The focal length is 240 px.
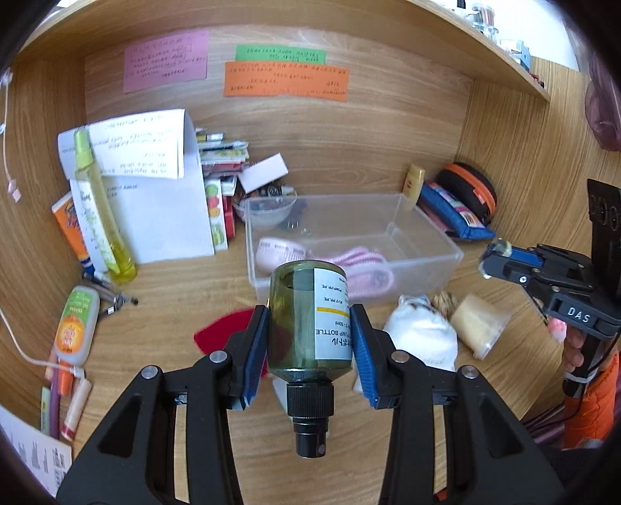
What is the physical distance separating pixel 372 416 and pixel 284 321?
0.162 meters

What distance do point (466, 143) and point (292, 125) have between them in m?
0.412

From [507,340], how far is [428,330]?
186 millimetres

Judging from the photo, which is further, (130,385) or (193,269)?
(193,269)

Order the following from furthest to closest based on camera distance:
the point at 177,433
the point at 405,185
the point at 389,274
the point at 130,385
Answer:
the point at 405,185
the point at 389,274
the point at 177,433
the point at 130,385

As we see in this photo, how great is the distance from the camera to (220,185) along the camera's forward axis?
0.290 metres

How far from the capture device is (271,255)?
264mm

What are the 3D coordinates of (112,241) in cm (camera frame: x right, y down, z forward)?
(-26.9, -1.3, 24.1)

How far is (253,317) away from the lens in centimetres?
10.3

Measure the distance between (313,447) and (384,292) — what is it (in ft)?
0.710

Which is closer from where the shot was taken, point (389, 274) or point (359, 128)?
point (389, 274)

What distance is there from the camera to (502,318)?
0.195 meters

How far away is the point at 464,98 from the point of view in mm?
389

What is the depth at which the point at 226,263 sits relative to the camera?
324 mm

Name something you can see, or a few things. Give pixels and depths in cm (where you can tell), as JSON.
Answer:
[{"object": "clear bin", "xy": [426, 249]}, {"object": "green pump bottle", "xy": [309, 317], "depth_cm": 9.9}]

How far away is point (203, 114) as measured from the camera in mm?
312

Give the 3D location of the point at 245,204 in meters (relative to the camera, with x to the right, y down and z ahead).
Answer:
(-0.088, -0.063, 0.308)

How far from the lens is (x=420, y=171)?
0.440m
